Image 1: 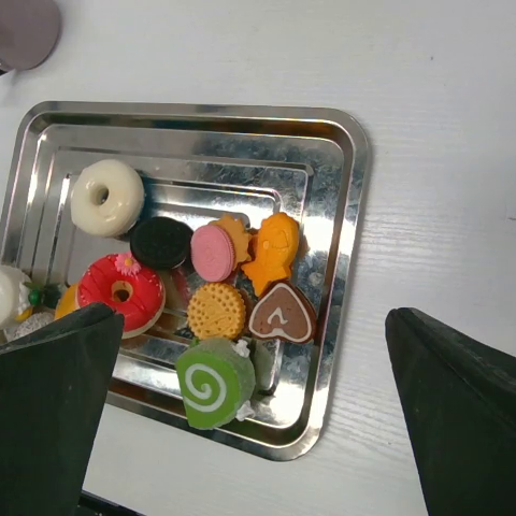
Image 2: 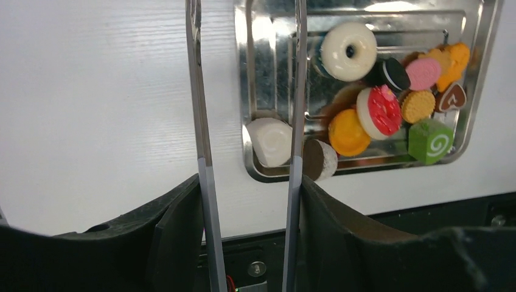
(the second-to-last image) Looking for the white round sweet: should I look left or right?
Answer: left
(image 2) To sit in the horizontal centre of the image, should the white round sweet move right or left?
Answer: left
